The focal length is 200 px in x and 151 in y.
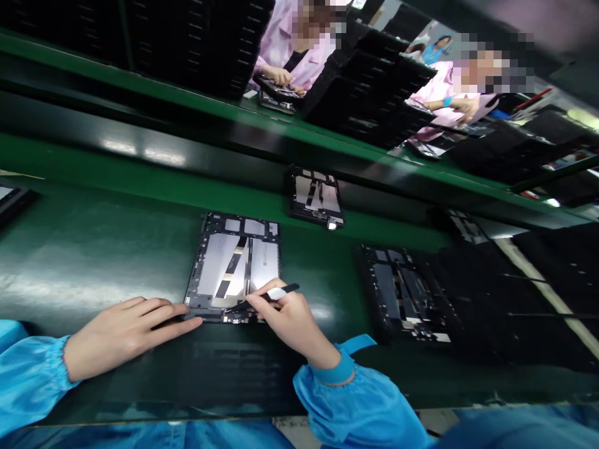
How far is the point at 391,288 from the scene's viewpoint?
480mm

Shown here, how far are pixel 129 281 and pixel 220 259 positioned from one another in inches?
5.58

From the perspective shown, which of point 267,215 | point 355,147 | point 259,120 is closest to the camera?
point 267,215

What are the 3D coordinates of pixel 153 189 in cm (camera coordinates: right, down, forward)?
(-30.3, -9.9, 35.7)

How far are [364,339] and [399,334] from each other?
0.167m

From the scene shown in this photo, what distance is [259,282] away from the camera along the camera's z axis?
0.325 meters

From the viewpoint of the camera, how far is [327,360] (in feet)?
0.820

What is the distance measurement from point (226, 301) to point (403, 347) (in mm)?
339

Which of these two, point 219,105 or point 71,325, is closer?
point 71,325

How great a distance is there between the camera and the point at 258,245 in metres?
0.367

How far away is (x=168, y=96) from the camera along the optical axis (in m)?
0.593

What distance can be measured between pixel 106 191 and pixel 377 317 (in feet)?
1.966

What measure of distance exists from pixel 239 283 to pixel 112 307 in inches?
6.81

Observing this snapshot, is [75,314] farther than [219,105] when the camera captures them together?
No

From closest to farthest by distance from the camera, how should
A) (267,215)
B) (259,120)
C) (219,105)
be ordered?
(267,215) < (219,105) < (259,120)

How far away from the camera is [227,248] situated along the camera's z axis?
32.8cm

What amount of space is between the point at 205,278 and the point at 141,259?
4.42 inches

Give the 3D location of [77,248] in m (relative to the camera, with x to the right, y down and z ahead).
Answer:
(-0.331, 0.050, 0.224)

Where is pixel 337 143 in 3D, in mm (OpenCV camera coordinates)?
(154, -465, 946)

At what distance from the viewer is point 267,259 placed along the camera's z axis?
362 mm

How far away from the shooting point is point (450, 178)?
132.5 cm

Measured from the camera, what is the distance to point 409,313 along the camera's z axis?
0.466 meters
